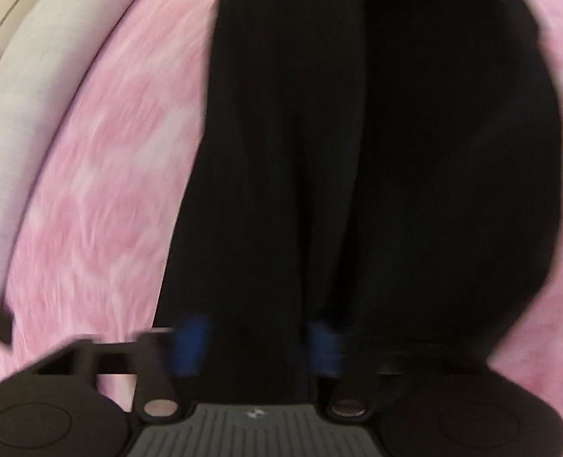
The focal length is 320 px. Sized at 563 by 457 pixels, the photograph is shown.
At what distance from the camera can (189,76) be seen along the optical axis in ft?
1.043

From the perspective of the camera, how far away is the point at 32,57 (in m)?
0.383

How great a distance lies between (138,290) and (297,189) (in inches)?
6.92

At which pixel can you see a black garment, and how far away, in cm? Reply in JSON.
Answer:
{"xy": [369, 158], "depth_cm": 17.7}

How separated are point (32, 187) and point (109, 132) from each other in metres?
0.219

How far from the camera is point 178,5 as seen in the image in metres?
0.394

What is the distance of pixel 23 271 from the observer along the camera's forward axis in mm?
408

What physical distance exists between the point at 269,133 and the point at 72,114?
464 millimetres

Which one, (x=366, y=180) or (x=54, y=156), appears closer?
(x=366, y=180)

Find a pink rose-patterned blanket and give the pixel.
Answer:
[111,201]

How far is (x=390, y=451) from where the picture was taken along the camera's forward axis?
0.146 feet

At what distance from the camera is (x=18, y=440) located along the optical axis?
34 mm

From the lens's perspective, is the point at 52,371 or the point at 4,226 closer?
the point at 52,371

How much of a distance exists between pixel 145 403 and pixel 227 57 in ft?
0.719

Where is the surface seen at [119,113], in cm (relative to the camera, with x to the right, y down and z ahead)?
(-21.0, -15.6, 36.9)

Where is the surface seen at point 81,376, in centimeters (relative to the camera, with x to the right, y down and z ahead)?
(-4.8, 3.6, 6.1)

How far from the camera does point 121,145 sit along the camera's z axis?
34.1 centimetres

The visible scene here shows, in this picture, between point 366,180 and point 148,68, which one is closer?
point 366,180

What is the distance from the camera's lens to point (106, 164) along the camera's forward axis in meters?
0.346
